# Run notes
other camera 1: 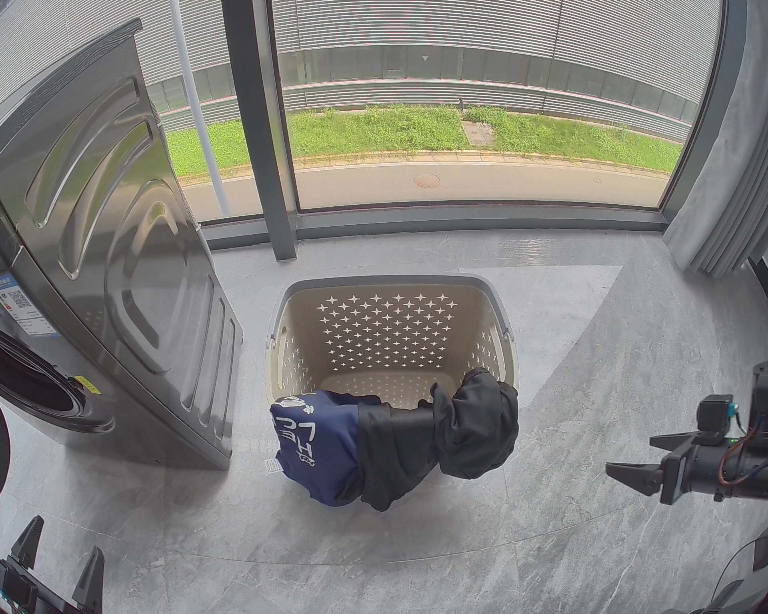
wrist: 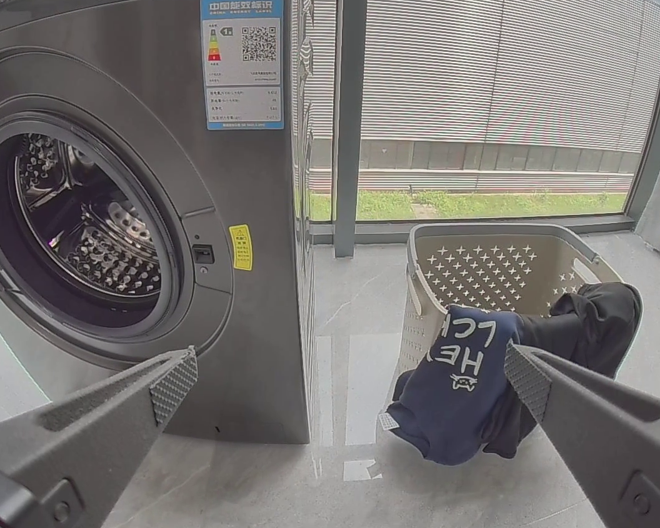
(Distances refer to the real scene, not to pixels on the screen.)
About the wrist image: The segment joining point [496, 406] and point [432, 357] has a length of 13.7 cm.
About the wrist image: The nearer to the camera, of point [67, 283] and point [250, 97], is point [250, 97].
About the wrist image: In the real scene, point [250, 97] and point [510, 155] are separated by 119.4 cm, point to point.
